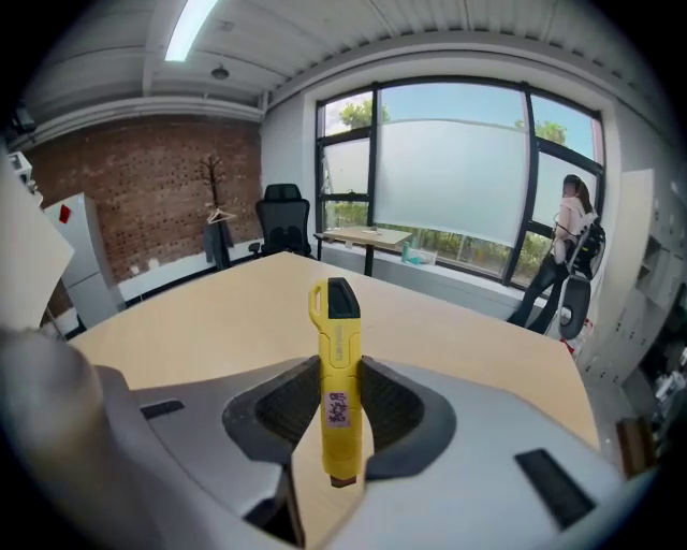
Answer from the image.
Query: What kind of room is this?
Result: It looks like an office or workroom with a large light wood table.
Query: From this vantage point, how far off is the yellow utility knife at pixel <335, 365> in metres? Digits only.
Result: 0.10
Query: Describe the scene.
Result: A gripper holds a yellow and black tool upright above a light wood table. Behind it are a brick wall, a black office chair, a small desk and large windows with greenery outside. A person stands near the windows on the right.
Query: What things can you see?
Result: I can see a yellow and black tool in a gripper, a wooden table, a black office chair, a small desk, a coat rack, cabinets, windows and a person.
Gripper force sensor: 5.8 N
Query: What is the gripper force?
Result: The gripper force is 5.8 N.
